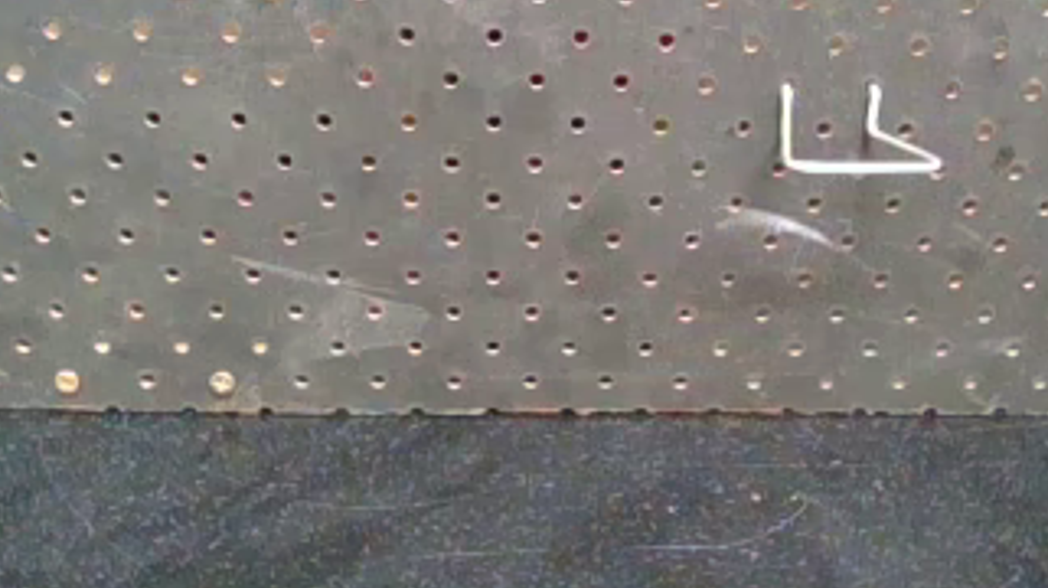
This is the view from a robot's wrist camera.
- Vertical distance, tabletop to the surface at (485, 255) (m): 0.058
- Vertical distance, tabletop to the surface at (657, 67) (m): 0.120
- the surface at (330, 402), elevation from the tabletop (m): 0.000
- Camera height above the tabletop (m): 0.228
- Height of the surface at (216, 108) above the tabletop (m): 0.105
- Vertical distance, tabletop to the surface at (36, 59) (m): 0.119
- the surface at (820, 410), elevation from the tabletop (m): 0.000
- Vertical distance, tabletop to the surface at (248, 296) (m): 0.043
